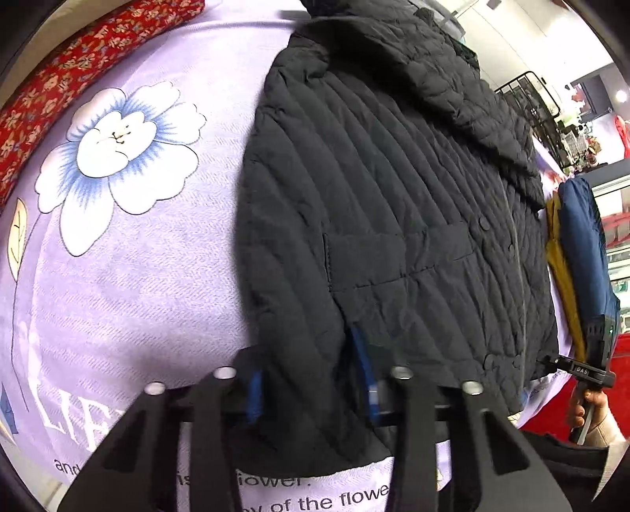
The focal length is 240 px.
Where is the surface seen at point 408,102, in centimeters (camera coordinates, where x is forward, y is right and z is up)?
(19.1, 9.5, 16.5)

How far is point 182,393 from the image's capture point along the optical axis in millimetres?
62

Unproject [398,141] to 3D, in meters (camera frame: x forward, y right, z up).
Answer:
(0.167, 0.066, 0.098)

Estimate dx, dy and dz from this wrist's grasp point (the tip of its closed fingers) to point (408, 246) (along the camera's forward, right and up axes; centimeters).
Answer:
(1.2, 5.8, 4.6)

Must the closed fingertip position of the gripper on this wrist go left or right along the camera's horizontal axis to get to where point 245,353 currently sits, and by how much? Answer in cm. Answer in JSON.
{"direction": "left", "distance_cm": 2.8}

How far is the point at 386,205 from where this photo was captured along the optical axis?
0.468 feet

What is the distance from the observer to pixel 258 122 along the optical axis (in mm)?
118

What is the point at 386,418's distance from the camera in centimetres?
6.1

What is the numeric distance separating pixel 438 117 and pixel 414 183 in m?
0.123

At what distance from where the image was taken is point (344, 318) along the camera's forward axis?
0.118m

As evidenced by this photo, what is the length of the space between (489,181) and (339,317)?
0.256 meters

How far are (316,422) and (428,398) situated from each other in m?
0.060

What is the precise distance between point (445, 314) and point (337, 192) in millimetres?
106

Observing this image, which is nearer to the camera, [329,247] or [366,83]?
[329,247]

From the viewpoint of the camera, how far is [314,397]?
96 mm

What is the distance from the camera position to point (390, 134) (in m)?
0.165

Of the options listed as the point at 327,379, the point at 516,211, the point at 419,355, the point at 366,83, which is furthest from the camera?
the point at 516,211

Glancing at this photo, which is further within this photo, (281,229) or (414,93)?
(414,93)

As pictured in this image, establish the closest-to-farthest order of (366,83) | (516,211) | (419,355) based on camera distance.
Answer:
(419,355) → (366,83) → (516,211)

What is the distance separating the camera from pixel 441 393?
0.063m

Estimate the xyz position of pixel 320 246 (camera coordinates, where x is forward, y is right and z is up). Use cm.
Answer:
(12.0, 0.2, 0.9)

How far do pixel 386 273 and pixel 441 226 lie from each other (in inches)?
2.69

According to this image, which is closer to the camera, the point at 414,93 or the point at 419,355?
the point at 419,355

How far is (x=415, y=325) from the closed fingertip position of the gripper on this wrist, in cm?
6.0

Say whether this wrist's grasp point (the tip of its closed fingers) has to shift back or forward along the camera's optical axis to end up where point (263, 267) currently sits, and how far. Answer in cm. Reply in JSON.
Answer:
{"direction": "back", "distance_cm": 2.4}

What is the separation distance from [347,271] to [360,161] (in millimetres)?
75

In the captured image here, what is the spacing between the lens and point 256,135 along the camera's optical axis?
116mm
